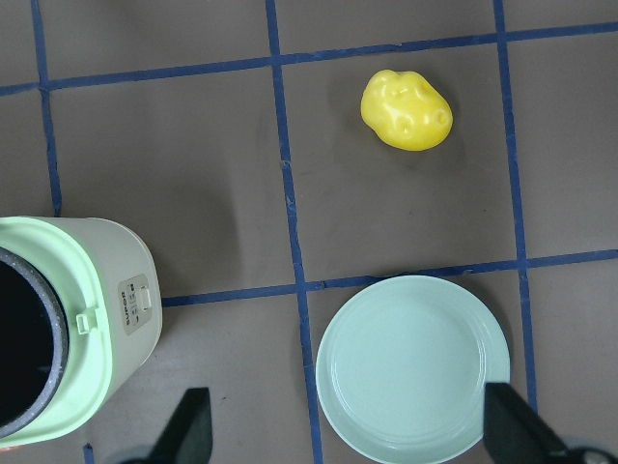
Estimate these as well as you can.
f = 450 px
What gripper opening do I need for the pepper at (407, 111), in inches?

3.6 in, roughly.

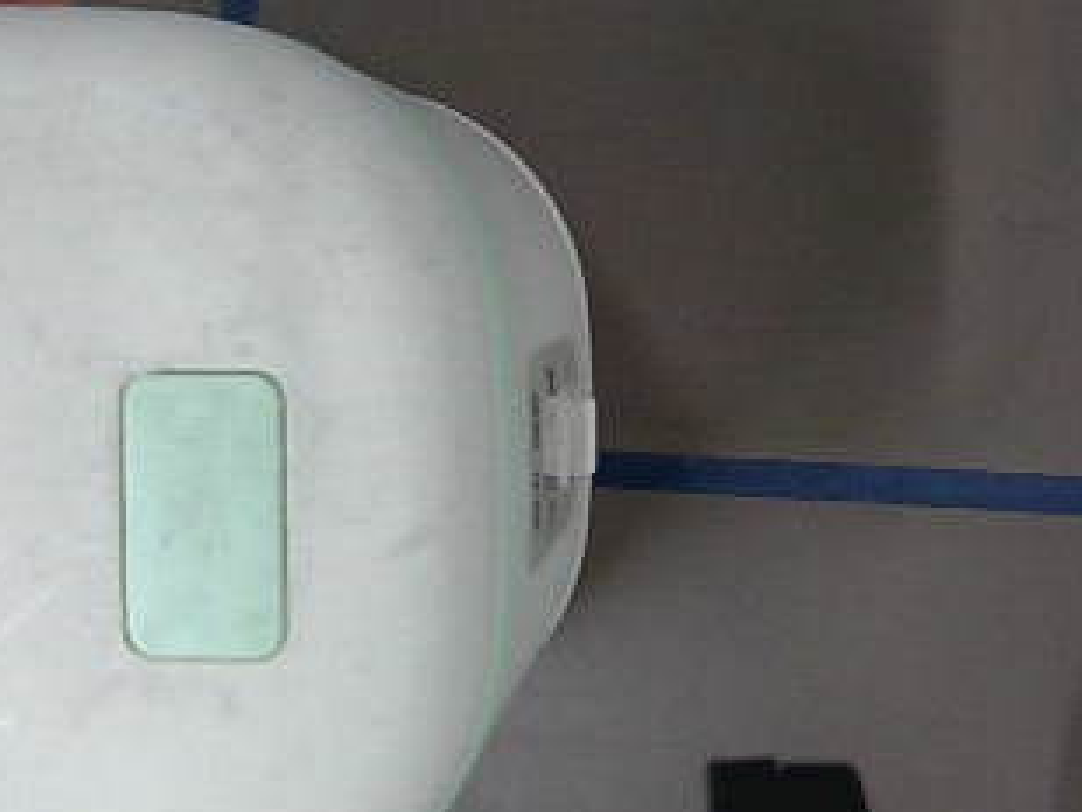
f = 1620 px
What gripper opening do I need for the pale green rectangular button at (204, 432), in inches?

1.0 in, roughly.

